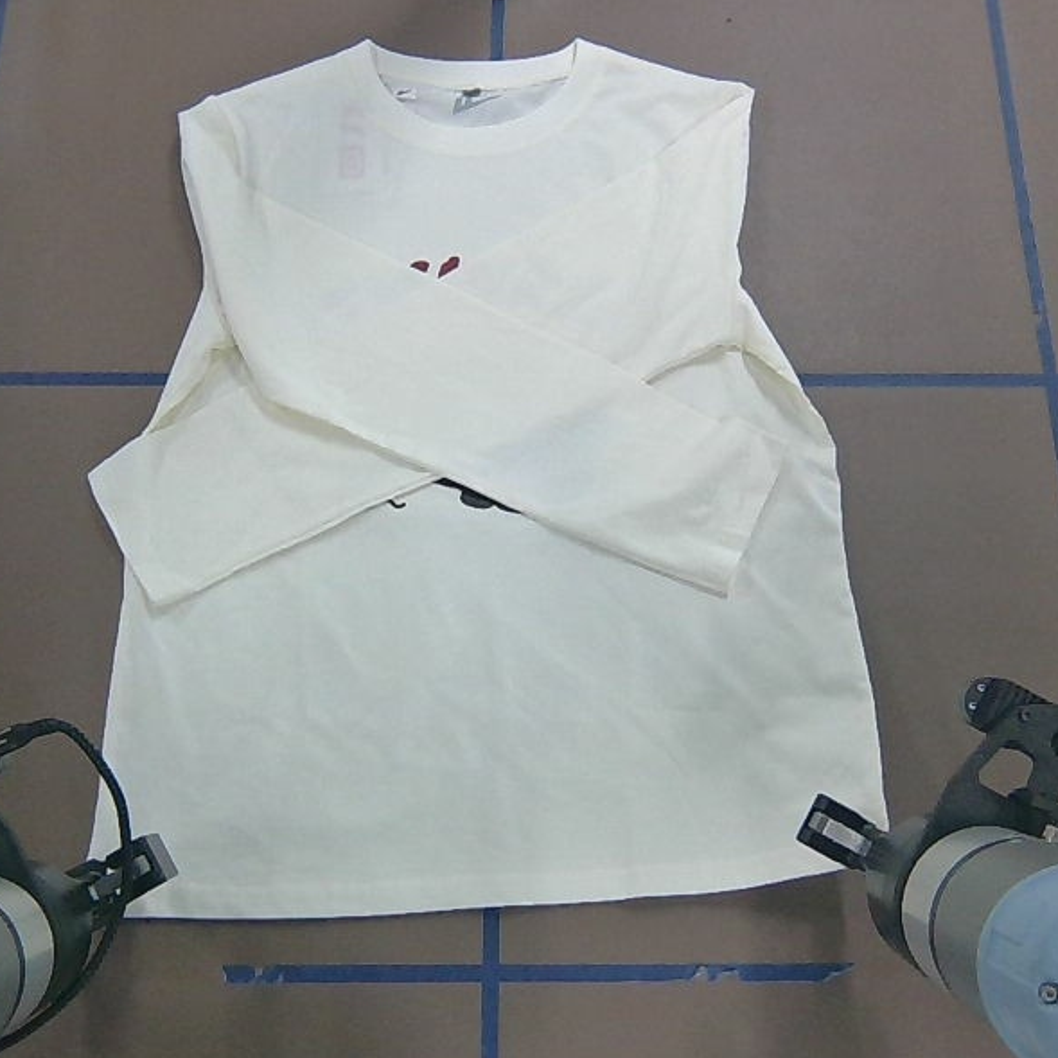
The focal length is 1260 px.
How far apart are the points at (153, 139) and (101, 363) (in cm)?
19.7
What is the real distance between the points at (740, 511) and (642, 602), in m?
0.094
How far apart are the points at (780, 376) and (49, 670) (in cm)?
53.7
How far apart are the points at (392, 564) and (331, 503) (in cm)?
6.2
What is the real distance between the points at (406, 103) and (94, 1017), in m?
0.681
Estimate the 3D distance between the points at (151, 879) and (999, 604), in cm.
56.3
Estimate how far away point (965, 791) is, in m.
0.554
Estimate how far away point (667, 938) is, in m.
0.765
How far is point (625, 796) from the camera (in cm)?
78.8
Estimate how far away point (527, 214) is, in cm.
93.9
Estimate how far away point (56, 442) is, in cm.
87.7
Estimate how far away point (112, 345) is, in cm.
90.2
